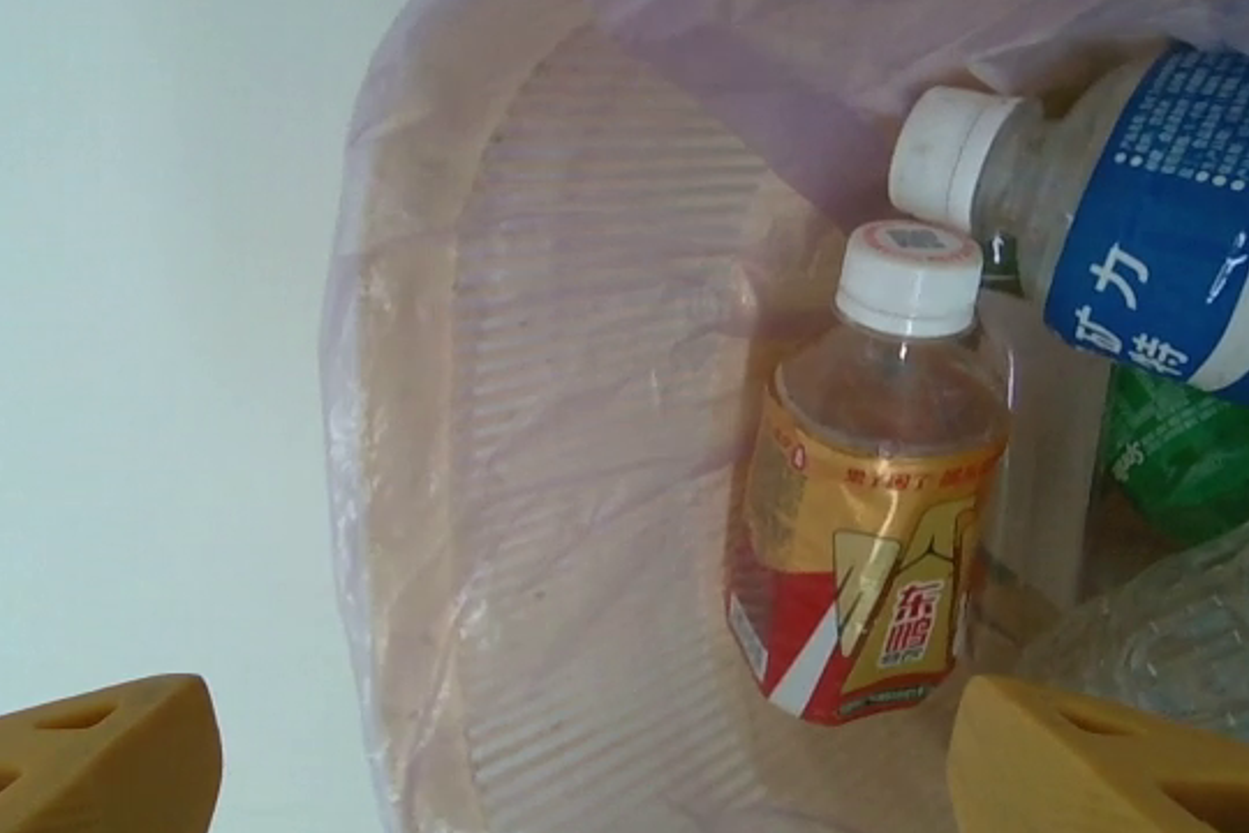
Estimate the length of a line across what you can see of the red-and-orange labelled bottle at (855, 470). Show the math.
Real size: about 5.6 cm
Opposite edges: (753, 448), (985, 500)
Size in pixels = sqrt((985 - 753)^2 + (500 - 448)^2) = 238 px
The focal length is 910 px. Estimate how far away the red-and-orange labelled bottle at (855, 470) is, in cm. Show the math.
Depth = focal length * real size / size in pixels = 910 * 5.6 / 238 = 21.4 cm
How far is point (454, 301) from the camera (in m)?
0.190
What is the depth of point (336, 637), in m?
0.528
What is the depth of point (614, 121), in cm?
17.9
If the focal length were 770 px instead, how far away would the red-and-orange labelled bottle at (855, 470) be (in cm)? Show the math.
Depth = focal length * real size / size in pixels = 770 * 5.6 / 238 = 18.1 cm
